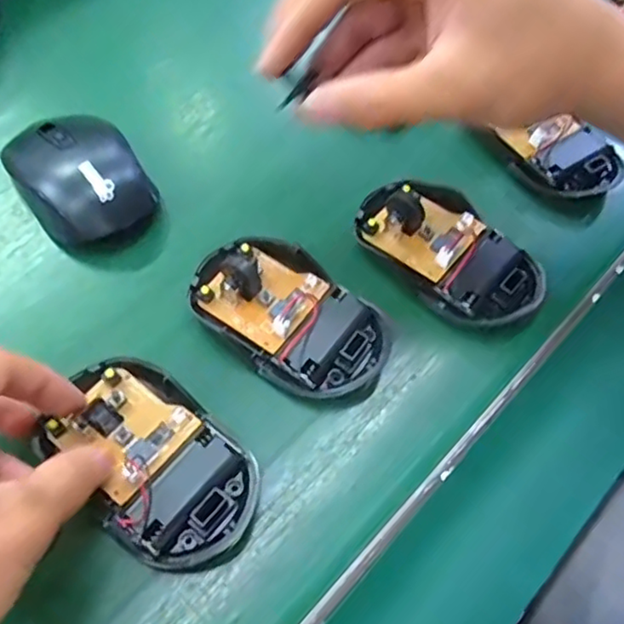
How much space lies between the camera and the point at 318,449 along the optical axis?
10.42 inches

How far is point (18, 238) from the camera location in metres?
0.315

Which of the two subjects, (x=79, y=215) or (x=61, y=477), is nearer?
(x=61, y=477)

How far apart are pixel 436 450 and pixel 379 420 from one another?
0.030m

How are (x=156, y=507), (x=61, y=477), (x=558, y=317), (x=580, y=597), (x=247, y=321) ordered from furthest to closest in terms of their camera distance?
(x=580, y=597)
(x=558, y=317)
(x=247, y=321)
(x=156, y=507)
(x=61, y=477)

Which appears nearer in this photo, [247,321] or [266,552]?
[266,552]

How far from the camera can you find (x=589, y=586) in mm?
432

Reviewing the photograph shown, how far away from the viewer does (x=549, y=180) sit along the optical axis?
333mm

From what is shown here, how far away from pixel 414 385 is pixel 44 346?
17.1 centimetres

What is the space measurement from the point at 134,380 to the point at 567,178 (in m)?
0.245

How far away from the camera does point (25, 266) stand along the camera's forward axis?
308 mm

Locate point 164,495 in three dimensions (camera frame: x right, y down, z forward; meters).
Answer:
(-0.056, 0.070, 0.238)

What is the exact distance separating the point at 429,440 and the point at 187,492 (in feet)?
0.354

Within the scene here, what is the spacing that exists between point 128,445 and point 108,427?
15 mm

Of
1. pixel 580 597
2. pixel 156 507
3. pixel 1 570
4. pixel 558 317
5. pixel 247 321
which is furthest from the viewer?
pixel 580 597

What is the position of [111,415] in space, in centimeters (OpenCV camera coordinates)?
(-8.5, 4.4, 26.4)

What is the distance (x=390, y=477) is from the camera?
26.6cm

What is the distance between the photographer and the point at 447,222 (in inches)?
12.68

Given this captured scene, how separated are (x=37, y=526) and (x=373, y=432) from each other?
0.138m

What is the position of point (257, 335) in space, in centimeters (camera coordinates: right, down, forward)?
(-2.5, 1.1, 28.4)

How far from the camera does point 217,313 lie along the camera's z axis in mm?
290

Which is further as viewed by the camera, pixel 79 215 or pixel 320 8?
pixel 79 215

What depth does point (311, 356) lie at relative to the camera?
0.271 m
